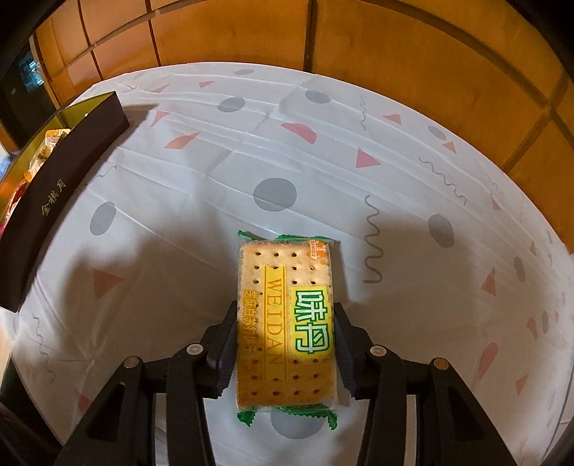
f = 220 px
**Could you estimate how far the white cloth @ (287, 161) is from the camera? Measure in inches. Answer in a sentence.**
The image puts the white cloth @ (287, 161) at a depth of 6.5 in.

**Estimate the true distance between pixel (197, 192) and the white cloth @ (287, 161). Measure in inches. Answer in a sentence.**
Going straight from pixel (197, 192) to the white cloth @ (287, 161) covers 2.9 in.

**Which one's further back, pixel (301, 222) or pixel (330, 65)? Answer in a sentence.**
Between pixel (330, 65) and pixel (301, 222), the one that lies farther from the camera is pixel (330, 65).

